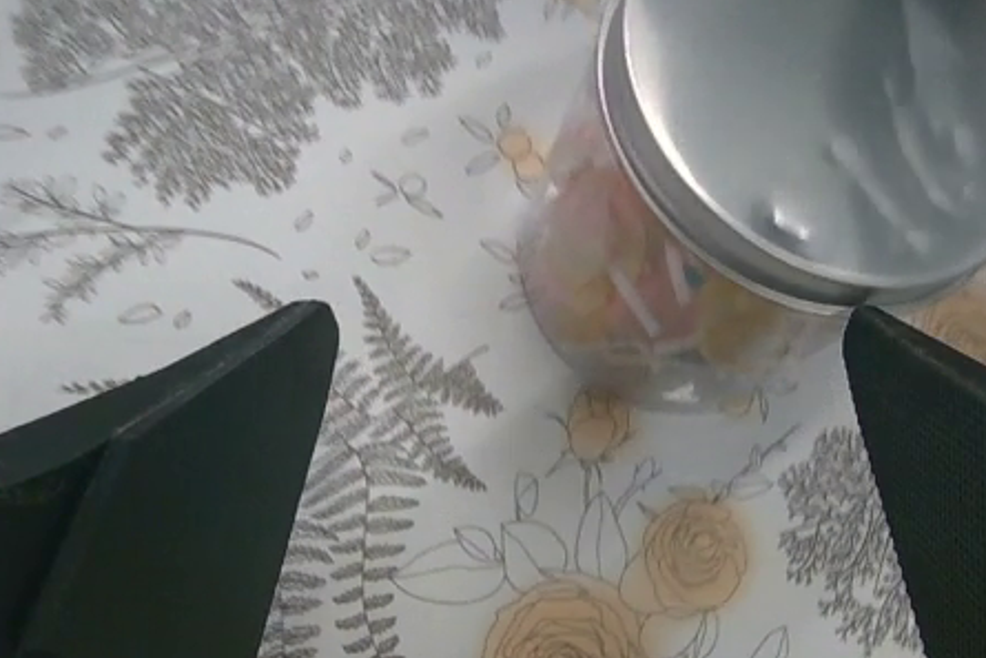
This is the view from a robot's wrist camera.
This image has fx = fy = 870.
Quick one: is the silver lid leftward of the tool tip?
Nope.

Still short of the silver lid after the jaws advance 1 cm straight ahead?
Yep.

